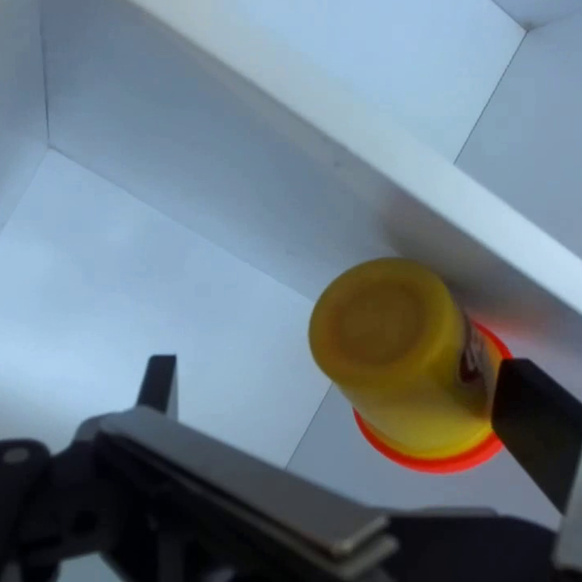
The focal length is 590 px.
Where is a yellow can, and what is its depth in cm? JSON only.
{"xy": [405, 354], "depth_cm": 14.6}
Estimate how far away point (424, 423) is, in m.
0.160
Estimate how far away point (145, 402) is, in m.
0.135
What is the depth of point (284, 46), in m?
0.098
